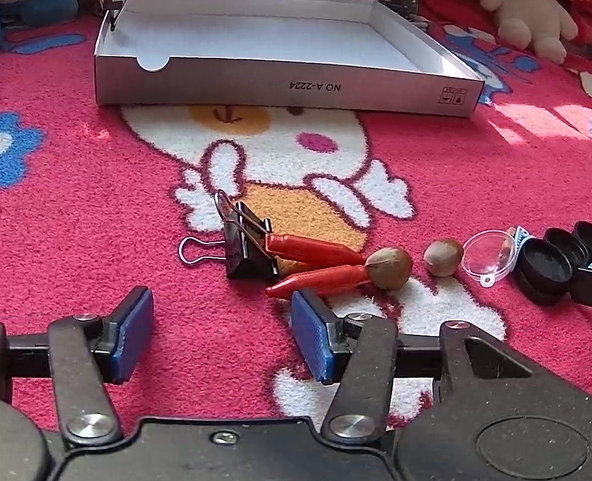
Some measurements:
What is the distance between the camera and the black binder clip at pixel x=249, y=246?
7.2 in
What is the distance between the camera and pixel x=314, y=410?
5.8 in
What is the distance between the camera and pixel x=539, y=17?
21.7 in
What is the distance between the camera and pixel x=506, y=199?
10.8 in
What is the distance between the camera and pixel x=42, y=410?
4.9 in
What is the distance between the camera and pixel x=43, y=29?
14.1 in
